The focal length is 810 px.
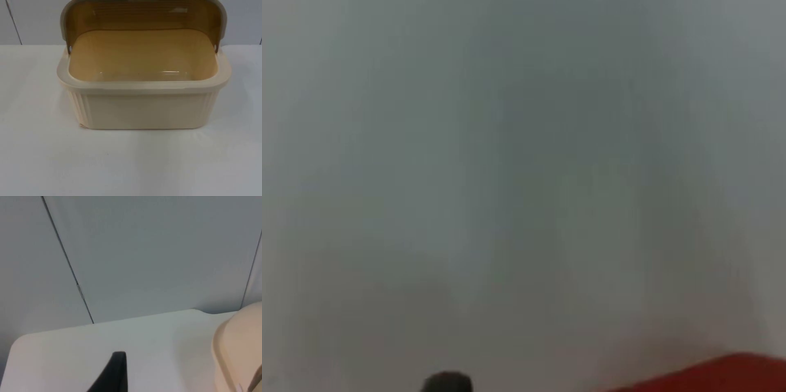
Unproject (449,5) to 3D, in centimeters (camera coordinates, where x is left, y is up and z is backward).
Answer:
(1.8, 4.6, -19.5)

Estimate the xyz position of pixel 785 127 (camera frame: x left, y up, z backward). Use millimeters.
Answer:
(-63, 16, -199)

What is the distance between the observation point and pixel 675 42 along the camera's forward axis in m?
0.200

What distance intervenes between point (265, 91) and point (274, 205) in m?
0.027

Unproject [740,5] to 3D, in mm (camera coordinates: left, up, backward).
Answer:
(-54, 47, -205)

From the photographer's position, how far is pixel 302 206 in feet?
0.593

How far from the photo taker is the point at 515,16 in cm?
19.7

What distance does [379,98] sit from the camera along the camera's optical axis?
188 mm

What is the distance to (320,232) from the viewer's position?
0.590 feet

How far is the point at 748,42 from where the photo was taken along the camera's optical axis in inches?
7.98

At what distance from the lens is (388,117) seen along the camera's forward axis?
0.615ft

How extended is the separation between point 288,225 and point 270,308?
0.018m

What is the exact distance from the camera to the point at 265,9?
18.9 centimetres

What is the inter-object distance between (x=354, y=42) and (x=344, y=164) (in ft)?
0.096

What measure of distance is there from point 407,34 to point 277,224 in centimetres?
5.3

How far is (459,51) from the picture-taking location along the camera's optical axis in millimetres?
193

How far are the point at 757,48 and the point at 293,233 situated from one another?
119 millimetres
